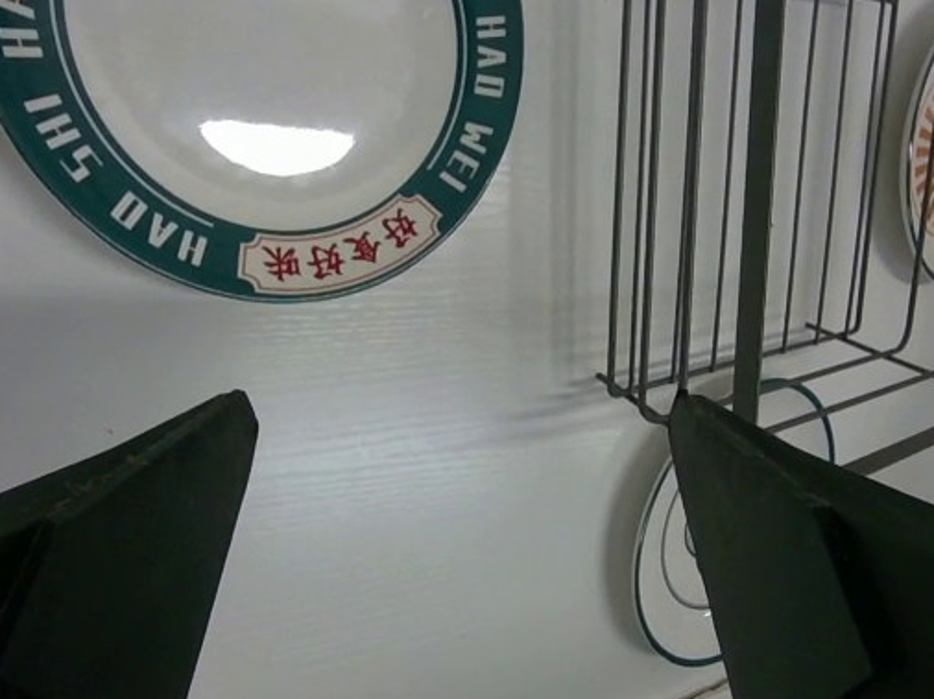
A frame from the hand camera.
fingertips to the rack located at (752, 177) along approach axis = 10.4 cm
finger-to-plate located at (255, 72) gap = 15.6 cm
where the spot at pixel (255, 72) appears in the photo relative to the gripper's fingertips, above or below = above
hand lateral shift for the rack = 9.3 cm right
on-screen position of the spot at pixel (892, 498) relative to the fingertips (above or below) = below
